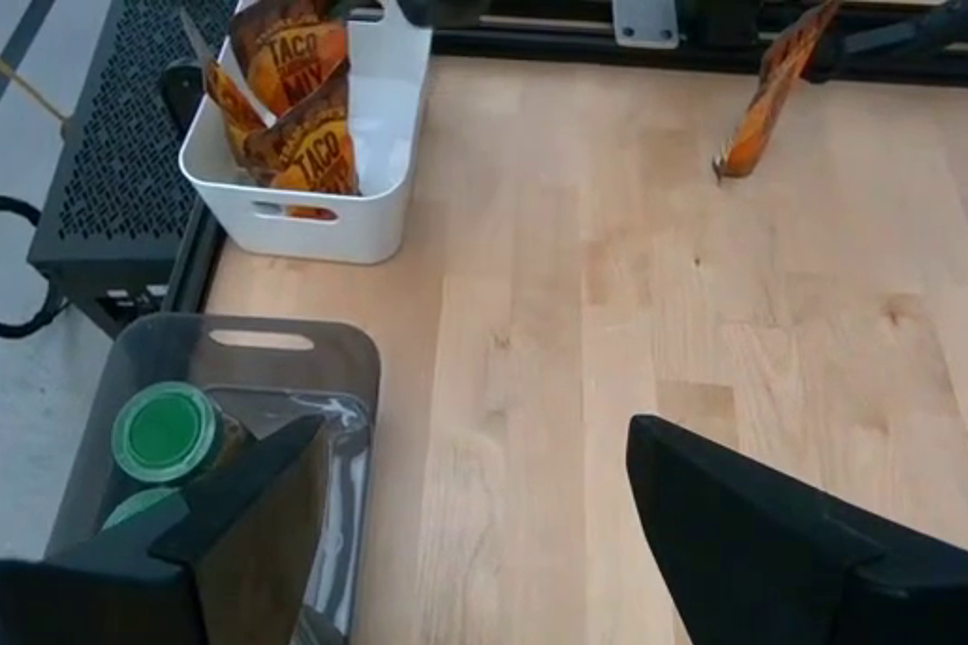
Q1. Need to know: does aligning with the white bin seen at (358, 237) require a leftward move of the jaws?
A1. Yes.

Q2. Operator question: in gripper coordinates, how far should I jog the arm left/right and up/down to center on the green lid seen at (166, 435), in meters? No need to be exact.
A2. Left by 0.12 meters, then down by 0.07 meters.

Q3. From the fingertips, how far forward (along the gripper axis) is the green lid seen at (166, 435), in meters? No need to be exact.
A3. 0.13 meters.

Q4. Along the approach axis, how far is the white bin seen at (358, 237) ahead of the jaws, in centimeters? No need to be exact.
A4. 29 centimeters.

